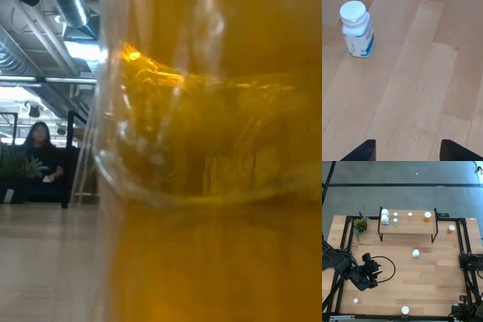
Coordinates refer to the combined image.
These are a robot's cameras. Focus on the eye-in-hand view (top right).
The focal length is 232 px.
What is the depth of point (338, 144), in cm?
34.7
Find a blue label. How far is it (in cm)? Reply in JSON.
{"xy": [356, 31], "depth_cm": 35.4}
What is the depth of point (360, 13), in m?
0.339
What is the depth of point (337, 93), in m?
0.385
